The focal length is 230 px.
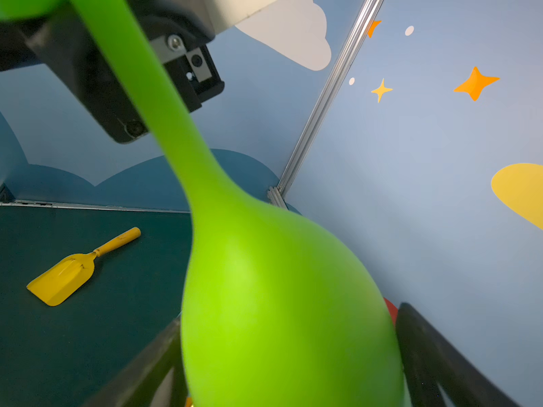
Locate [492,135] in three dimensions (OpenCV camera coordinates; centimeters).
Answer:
(39.5, -11.3, 36.7)

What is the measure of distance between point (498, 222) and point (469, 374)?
1.452 feet

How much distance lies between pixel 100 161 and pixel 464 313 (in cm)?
89.1

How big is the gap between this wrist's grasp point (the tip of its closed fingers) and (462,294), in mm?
463

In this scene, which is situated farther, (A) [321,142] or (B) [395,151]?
(A) [321,142]

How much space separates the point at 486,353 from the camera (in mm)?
360

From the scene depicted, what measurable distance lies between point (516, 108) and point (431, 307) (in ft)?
1.205

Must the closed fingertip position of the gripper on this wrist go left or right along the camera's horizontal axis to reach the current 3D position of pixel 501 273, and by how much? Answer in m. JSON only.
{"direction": "right", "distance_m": 0.368}

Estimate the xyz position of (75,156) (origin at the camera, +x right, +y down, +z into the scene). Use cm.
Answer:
(-49.7, -11.4, 62.7)

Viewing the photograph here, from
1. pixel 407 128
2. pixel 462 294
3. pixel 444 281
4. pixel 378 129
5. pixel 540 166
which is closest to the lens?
pixel 540 166

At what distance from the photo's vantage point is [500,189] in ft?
1.165

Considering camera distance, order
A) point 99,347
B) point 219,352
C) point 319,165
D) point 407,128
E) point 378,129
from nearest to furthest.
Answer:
point 219,352 → point 99,347 → point 407,128 → point 378,129 → point 319,165

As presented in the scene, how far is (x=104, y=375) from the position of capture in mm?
425

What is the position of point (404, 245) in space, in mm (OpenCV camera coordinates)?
(302, 87, 497)

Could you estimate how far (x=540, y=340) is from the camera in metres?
0.307

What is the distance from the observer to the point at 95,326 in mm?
472

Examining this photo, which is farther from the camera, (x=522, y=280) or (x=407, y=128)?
(x=407, y=128)

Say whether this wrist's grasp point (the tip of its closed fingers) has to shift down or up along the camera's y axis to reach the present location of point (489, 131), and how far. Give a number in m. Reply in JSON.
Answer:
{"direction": "up", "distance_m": 0.167}

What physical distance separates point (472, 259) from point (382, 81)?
17.88 inches

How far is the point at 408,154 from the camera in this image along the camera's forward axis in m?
0.505

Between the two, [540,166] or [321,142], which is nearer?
[540,166]

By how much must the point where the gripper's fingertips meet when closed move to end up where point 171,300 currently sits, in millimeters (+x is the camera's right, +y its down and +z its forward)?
(-233, 158, 455)

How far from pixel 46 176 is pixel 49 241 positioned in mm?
182

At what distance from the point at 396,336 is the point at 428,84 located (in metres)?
0.580

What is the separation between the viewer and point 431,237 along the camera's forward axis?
447mm

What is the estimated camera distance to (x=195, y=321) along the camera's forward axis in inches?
2.87

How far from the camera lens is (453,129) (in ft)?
1.390
